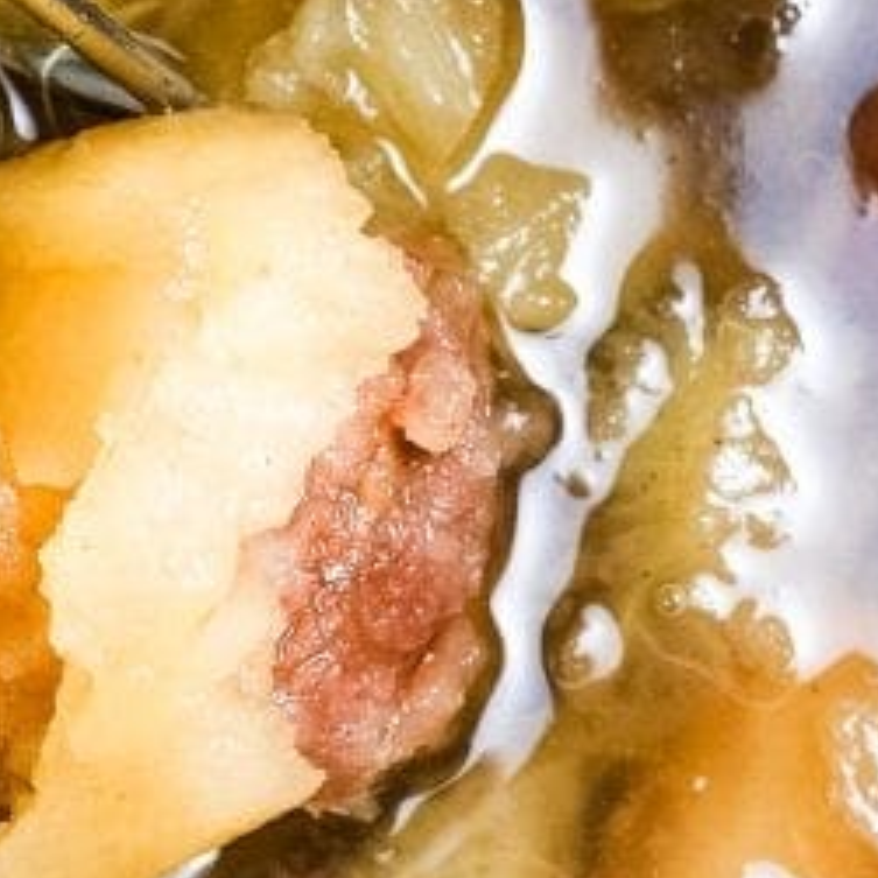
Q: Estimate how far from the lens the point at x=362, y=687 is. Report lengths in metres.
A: 0.342 m
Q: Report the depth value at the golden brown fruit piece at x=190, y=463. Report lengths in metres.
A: 0.328 m
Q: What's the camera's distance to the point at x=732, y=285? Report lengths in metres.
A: 0.356 m
